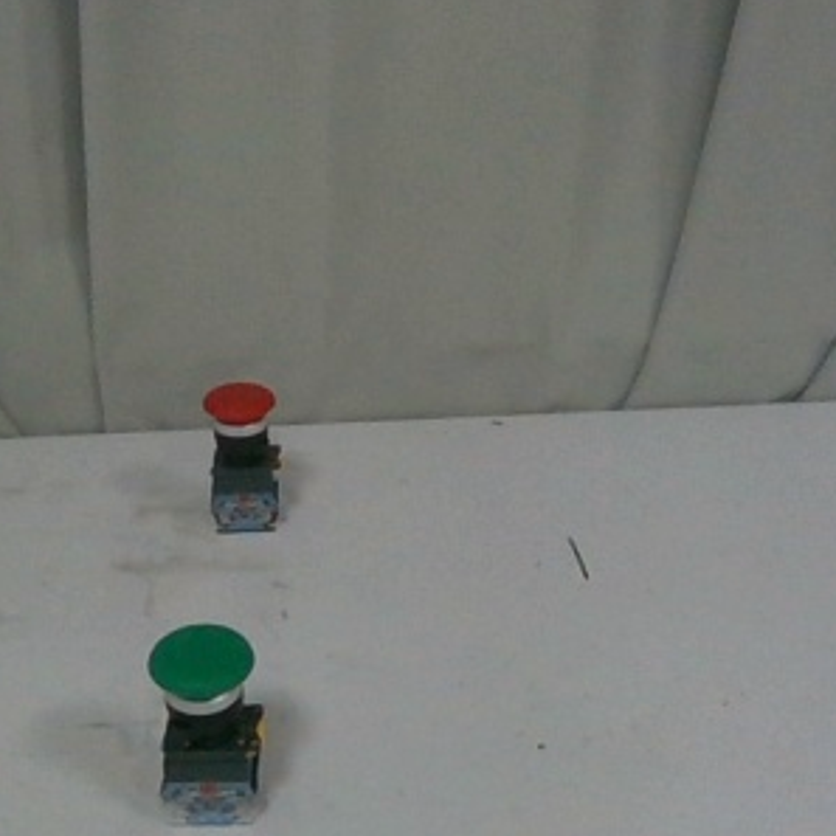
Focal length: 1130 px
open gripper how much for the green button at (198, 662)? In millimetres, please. 36 mm
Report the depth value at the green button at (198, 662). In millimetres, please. 403 mm
